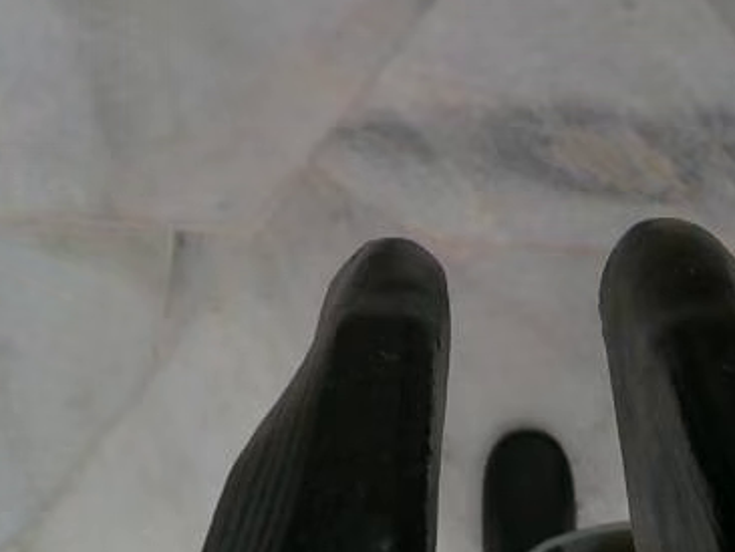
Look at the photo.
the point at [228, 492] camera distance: 6.8 centimetres
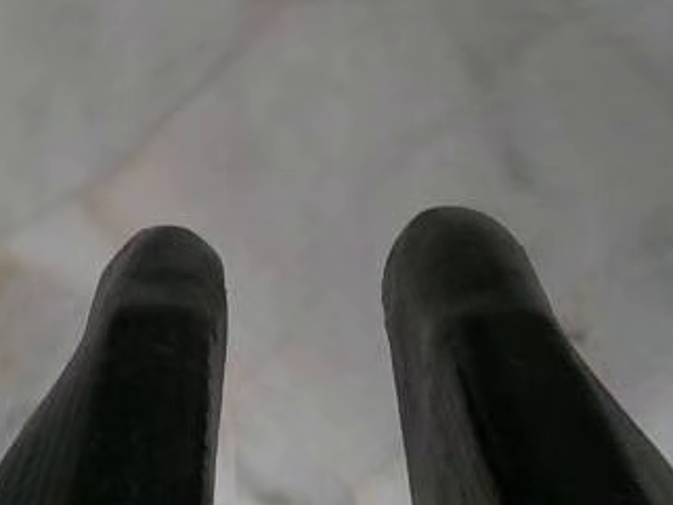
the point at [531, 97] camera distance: 64.7 centimetres
